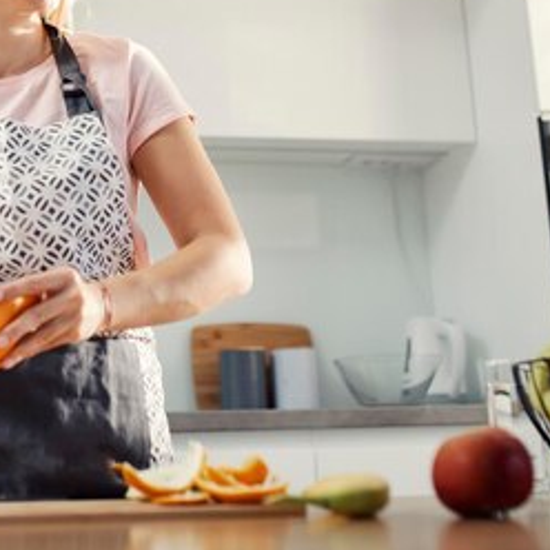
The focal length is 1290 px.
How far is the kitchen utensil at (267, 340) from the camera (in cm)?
296.3
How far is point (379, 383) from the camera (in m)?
2.855
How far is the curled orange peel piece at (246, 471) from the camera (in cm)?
86.0
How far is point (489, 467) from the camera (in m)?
0.692
